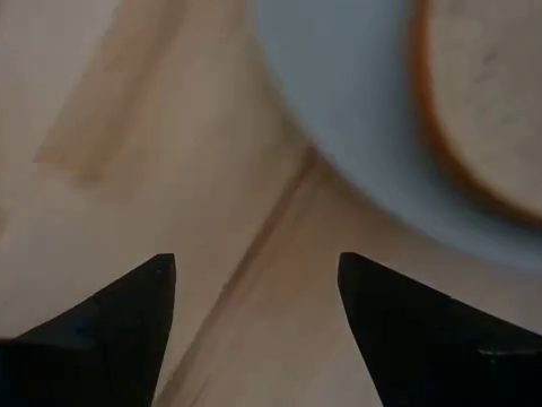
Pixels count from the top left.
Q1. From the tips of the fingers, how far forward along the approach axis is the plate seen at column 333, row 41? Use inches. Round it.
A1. 2

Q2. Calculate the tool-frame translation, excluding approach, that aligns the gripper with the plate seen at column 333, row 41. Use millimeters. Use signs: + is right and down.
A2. 28, -67

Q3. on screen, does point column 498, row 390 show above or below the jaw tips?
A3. below

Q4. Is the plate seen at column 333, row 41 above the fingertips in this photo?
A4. yes

